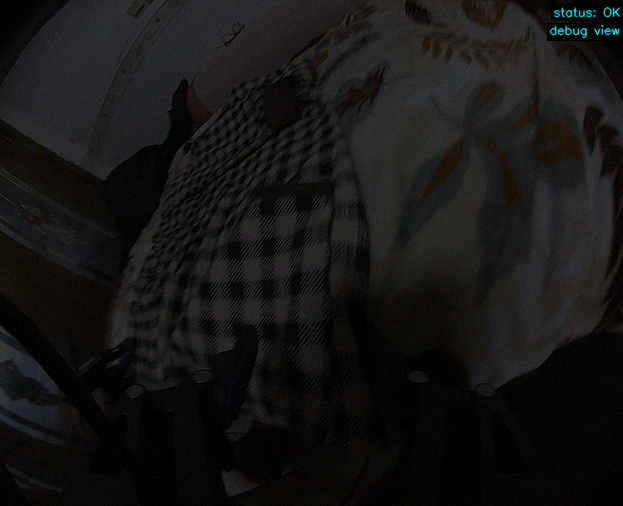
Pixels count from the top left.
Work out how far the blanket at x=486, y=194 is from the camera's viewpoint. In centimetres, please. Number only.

8.5

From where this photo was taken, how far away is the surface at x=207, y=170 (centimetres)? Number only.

34.7

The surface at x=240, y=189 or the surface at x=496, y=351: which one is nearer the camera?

surface at x=496, y=351

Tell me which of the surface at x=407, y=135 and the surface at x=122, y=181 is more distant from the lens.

surface at x=122, y=181

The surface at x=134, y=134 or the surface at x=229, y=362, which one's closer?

surface at x=229, y=362

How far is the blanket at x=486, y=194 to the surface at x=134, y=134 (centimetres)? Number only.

143.4

